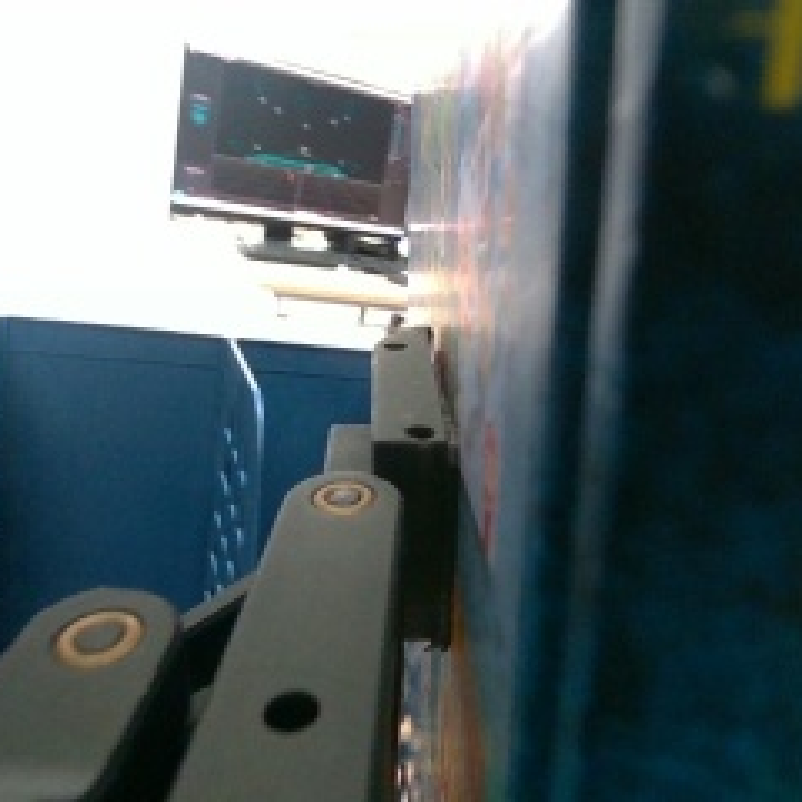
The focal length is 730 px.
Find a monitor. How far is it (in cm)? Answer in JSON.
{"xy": [292, 135], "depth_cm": 164.5}
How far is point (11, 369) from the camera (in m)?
0.268
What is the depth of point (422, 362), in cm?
11.8
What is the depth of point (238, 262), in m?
1.635
